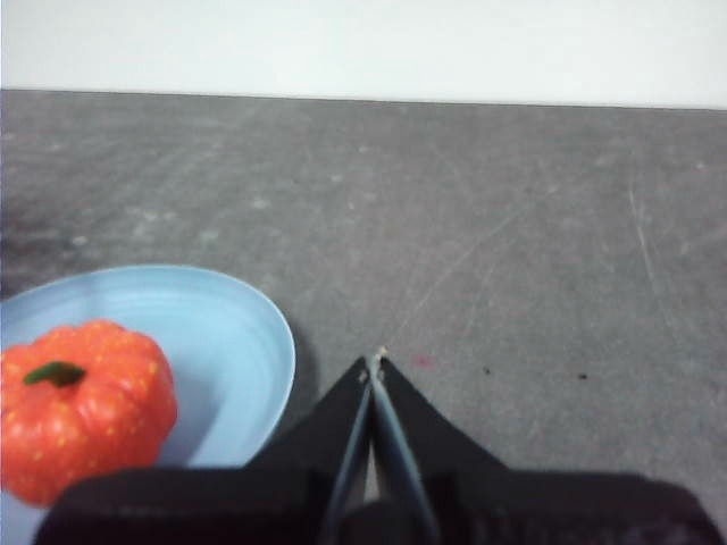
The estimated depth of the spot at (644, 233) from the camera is 421 millimeters.
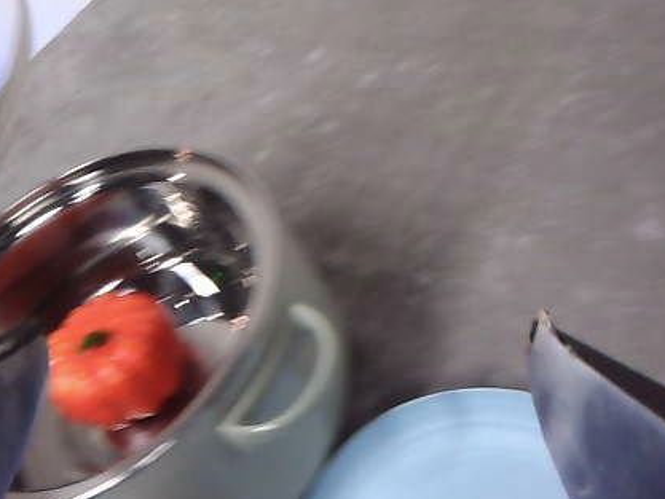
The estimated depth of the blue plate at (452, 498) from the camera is 402 millimeters.
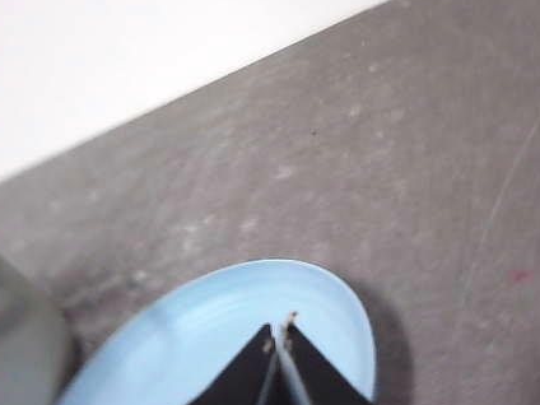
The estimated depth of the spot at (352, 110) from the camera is 516 millimeters.
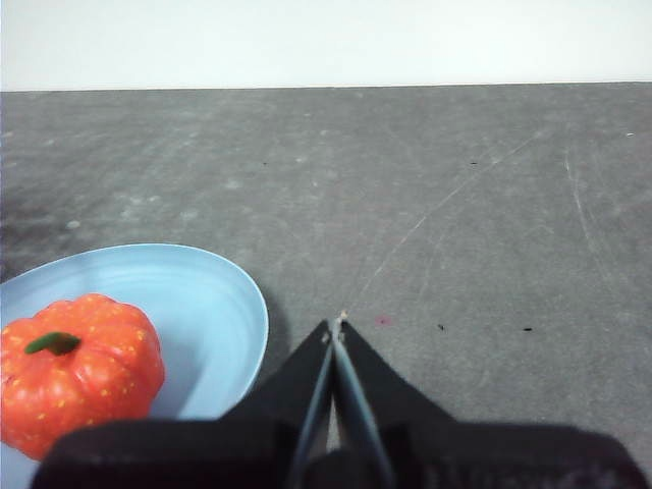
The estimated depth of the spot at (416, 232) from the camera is 382 millimeters.
